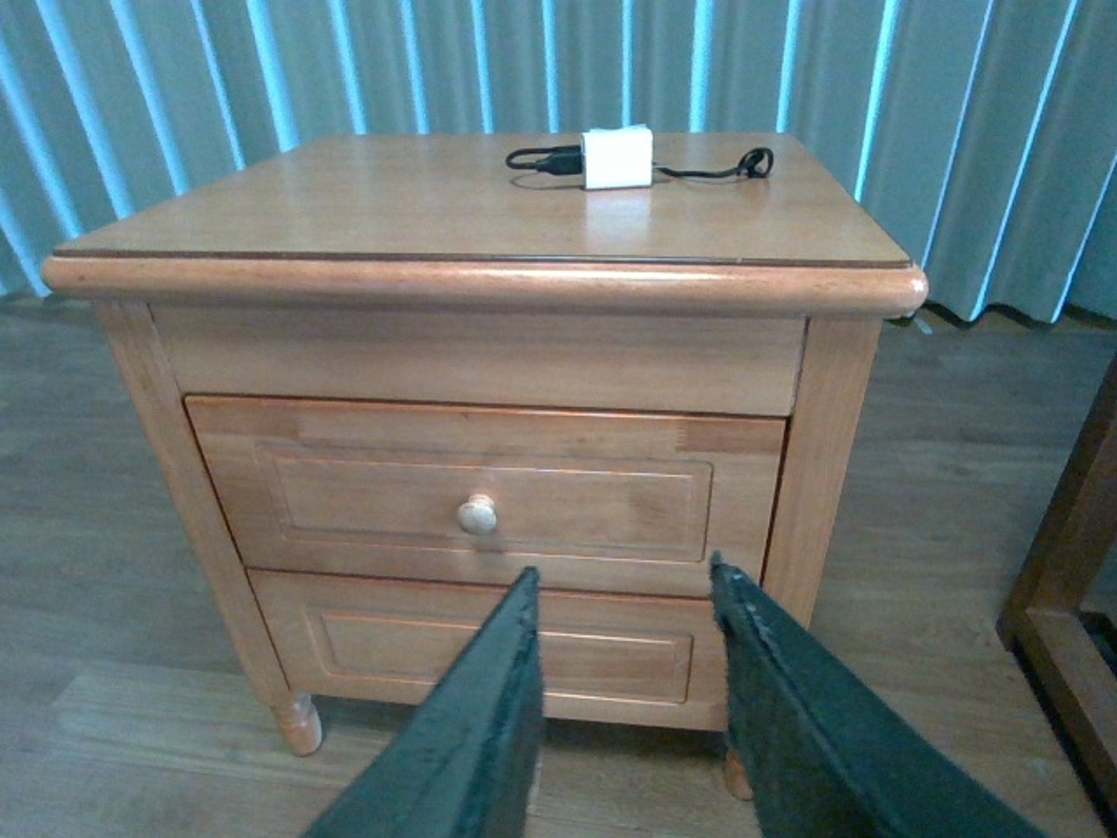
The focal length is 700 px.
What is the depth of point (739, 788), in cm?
60.9
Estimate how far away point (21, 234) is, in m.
1.65
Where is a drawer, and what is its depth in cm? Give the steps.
Position in the image: (615, 501)
Edges: (215, 485), (769, 509)
Size in pixels = √((769 - 215)² + (509 - 485)²) = 555 px
Actual size ≈ 37.0 cm
Distance = focal length · actual size / size in pixels = 700 · 37.0 / 555 = 46.7 cm
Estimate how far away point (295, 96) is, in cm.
139.8
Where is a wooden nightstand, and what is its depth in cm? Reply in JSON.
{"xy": [421, 370], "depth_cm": 40.8}
